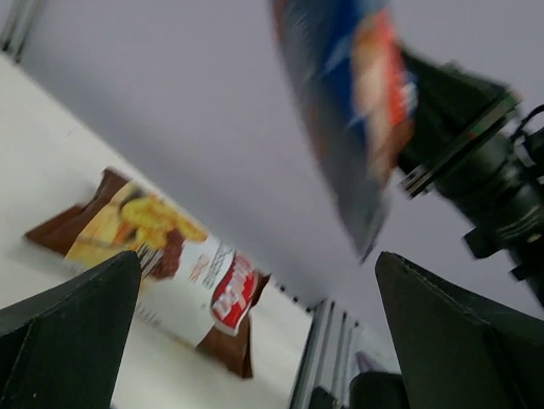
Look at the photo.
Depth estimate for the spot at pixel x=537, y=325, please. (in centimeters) The camera is 8 cm from the spot at pixel x=537, y=325.
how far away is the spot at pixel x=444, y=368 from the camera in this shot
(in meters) I'd estimate 0.10 m.
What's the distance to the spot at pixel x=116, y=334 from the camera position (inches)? It's about 5 in away.
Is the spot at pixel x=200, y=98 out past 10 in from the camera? Yes
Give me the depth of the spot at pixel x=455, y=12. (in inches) It's 22 in away.
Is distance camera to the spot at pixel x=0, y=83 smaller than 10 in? No
